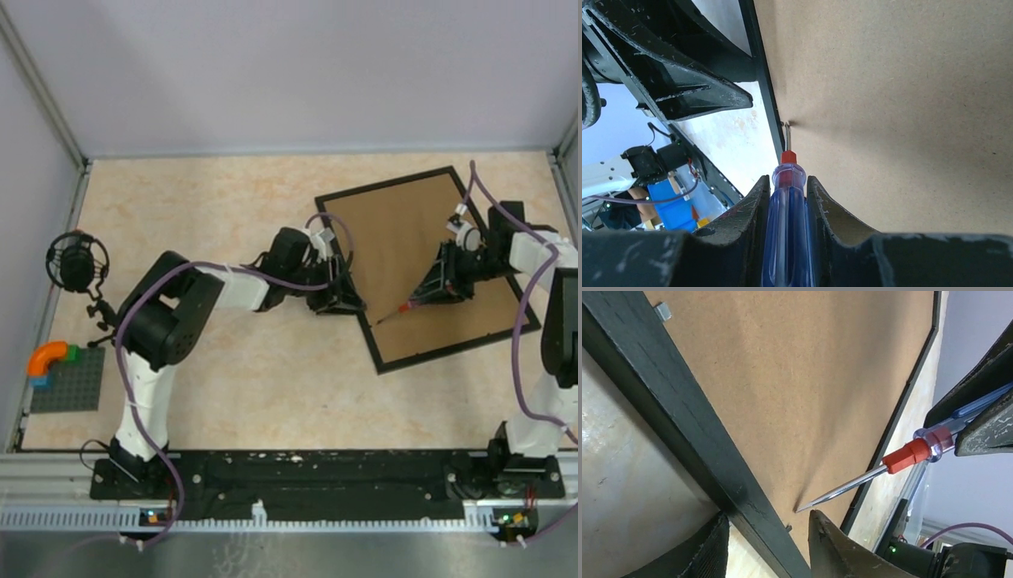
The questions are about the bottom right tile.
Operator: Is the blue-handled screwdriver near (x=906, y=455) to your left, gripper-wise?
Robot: No
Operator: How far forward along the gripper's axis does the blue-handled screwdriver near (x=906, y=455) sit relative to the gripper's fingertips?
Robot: About 4.3 centimetres
